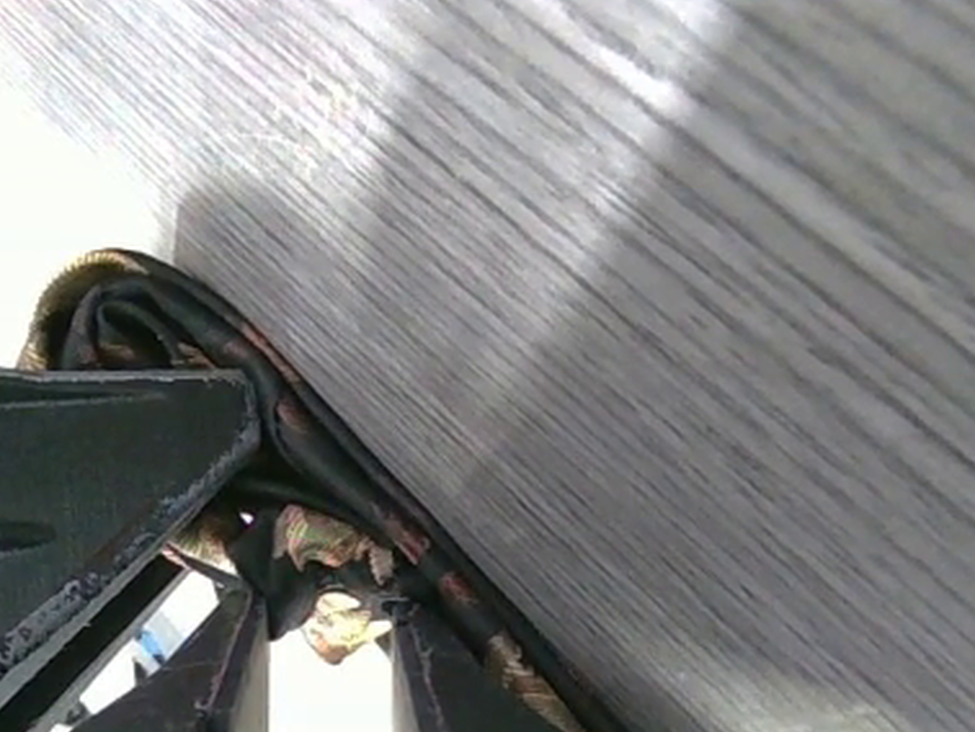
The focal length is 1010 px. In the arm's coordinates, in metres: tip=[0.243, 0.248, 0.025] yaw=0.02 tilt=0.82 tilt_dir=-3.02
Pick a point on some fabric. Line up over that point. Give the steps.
Fabric: at (315, 524)
Spot straight below the gripper: (354, 601)
Offset right in the picture ≈ -0.012 m
Offset up in the picture ≈ 0.006 m
Picture right, in the arm's axes = (cos(yaw), sin(yaw)) = (cos(0.02), sin(0.02)) = (1.000, 0.020)
Picture up, in the arm's axes = (-sin(yaw), cos(yaw)) = (-0.020, 1.000)
Move = offset right * picture right + offset up * picture up = -0.012 * (1.000, 0.020) + 0.006 * (-0.020, 1.000) = (-0.012, 0.006) m
Goal = tip + move = (0.243, 0.248) + (-0.012, 0.006) = (0.231, 0.254) m
Length of the move = sqrt((-0.012)^2 + 0.006^2) = 0.013 m
Lined up before the move (within 0.02 m)? 0.013 < 0.02, so yes
